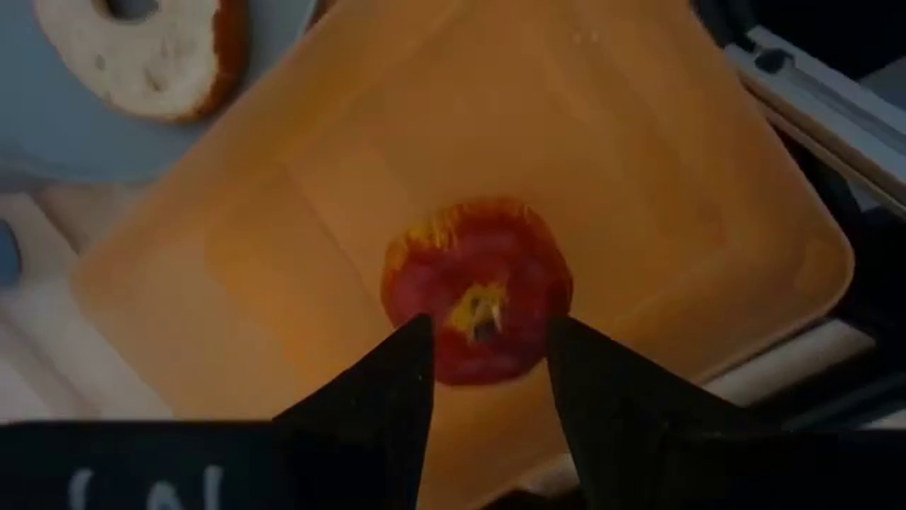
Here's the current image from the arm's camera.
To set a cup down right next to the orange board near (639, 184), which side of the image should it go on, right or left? right
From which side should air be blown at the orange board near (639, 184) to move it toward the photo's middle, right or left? right
